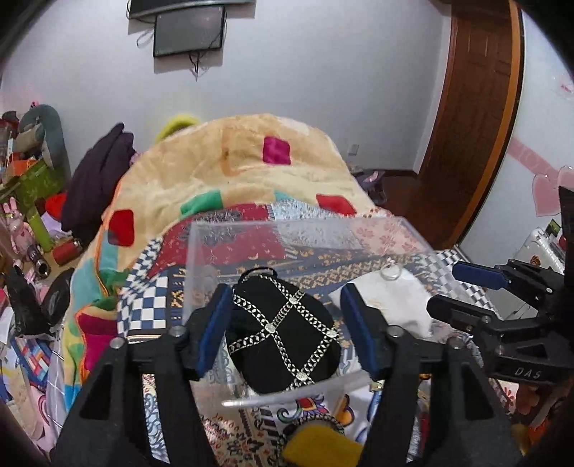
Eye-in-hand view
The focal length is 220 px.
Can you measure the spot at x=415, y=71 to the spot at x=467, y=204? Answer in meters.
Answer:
1.234 meters
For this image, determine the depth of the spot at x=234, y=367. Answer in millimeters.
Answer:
166 millimeters
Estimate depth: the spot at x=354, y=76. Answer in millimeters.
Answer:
1240 millimeters
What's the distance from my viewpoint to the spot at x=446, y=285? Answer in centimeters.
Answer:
19.2 centimeters
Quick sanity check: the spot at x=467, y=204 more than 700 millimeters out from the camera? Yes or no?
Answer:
Yes
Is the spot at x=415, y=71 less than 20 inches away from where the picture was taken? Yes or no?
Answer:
No
